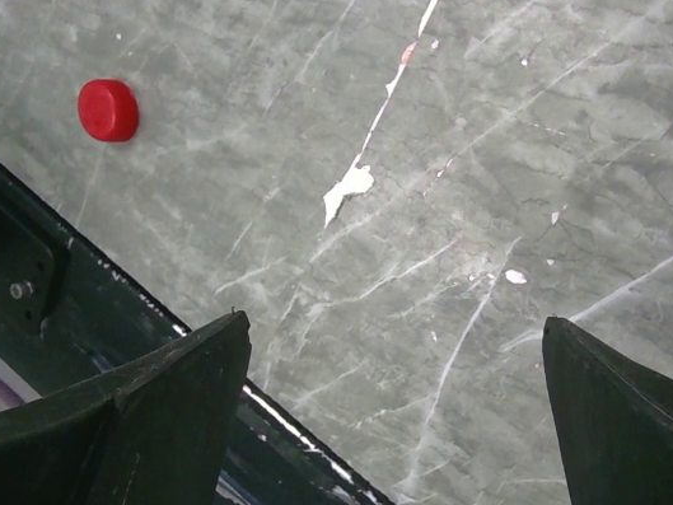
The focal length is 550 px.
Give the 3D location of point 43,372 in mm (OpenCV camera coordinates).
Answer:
(-192, 80, 394)

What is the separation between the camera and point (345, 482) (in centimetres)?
28.3

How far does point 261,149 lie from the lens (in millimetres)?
268

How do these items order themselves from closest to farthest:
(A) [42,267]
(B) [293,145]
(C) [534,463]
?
(C) [534,463] < (B) [293,145] < (A) [42,267]

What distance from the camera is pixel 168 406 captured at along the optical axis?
0.107 m

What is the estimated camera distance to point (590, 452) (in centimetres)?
10.1

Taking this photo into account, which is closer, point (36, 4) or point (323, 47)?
point (323, 47)

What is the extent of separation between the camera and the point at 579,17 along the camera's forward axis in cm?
18.4

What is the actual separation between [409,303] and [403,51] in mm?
106

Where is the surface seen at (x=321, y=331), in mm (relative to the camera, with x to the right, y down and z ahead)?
(-7, 38, 272)

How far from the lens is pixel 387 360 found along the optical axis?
0.255 m

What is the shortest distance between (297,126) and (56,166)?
0.174 meters

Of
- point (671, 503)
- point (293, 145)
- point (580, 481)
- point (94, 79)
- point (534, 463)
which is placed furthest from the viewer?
point (94, 79)

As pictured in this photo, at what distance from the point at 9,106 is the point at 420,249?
276 mm

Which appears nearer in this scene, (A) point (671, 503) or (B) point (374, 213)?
(A) point (671, 503)

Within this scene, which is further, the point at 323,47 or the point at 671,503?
the point at 323,47

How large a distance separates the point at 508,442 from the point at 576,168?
0.120 meters

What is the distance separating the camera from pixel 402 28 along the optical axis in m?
0.219

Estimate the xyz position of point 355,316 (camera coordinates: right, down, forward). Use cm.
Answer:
(1.0, 3.0, 25.9)

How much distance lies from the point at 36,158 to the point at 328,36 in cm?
21.5

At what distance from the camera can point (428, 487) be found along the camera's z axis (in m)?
0.258

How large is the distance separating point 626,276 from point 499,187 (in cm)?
5.9

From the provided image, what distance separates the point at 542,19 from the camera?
7.50 inches
